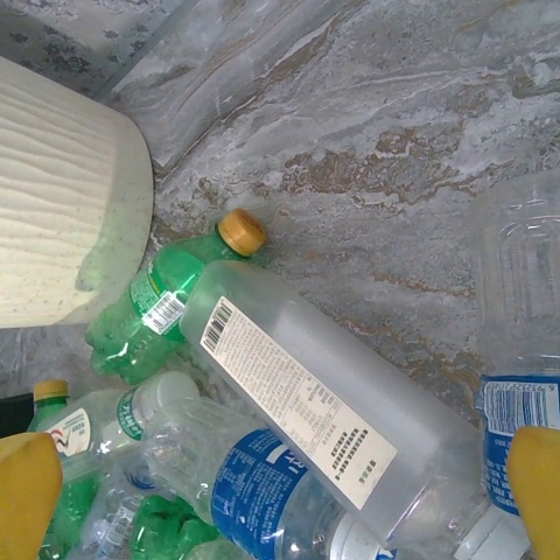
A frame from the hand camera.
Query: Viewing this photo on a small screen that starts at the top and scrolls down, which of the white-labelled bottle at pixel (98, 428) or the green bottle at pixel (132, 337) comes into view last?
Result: the white-labelled bottle
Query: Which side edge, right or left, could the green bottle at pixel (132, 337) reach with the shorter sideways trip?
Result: left
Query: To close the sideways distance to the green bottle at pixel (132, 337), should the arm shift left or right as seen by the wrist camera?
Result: left
